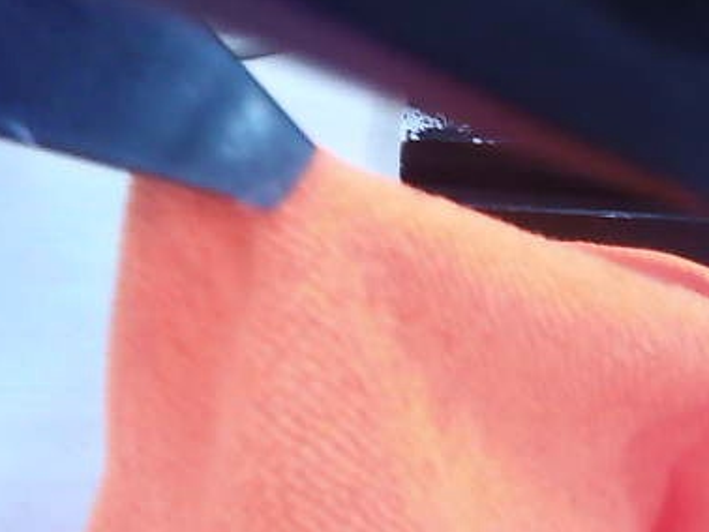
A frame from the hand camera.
distance camera to the rag @ <471, 461>: 13.4 cm
point <612, 471> depth value: 15.3 cm
viewer distance to point <437, 362>: 12.8 cm
depth offset point <57, 278> relative to point <145, 30>: 20.3 cm
